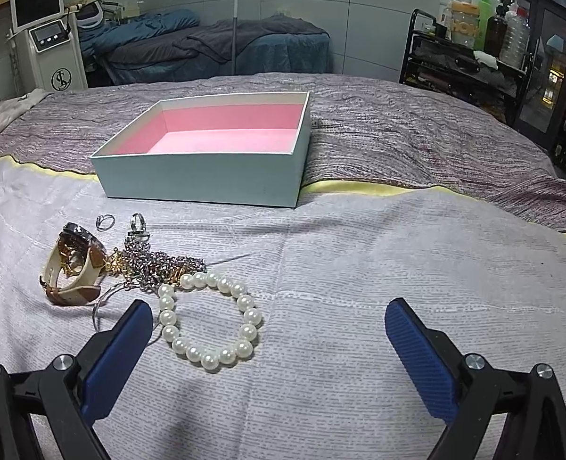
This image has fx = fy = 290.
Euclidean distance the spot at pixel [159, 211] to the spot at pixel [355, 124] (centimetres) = 25.5
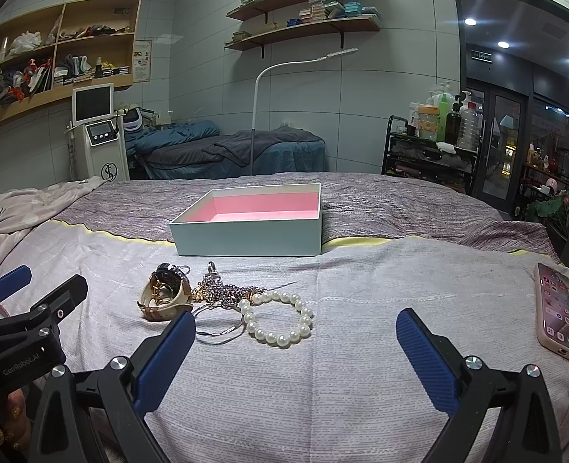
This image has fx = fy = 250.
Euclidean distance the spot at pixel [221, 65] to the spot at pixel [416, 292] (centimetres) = 247.9
